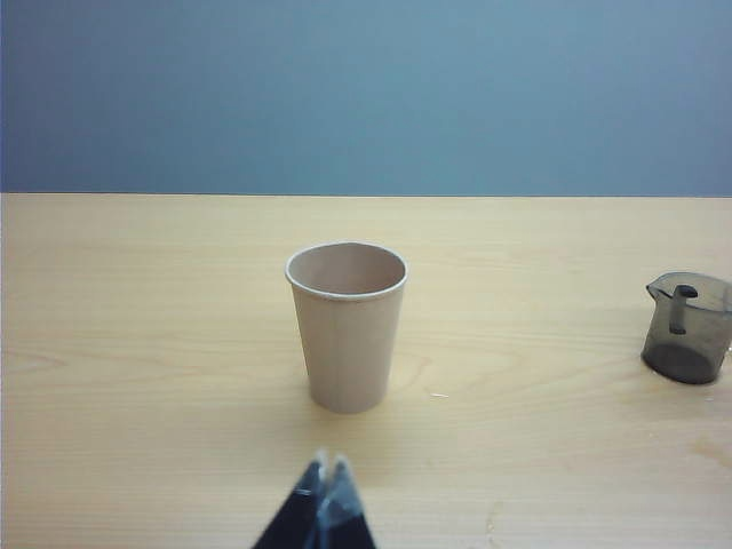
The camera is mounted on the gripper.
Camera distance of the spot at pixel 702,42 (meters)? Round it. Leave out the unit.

0.64

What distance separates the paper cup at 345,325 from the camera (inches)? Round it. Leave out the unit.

12

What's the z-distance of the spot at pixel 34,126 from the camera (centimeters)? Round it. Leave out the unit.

68

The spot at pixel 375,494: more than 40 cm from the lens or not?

no

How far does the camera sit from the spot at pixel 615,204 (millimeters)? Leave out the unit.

701

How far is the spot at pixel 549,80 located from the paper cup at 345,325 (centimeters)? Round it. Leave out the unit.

51

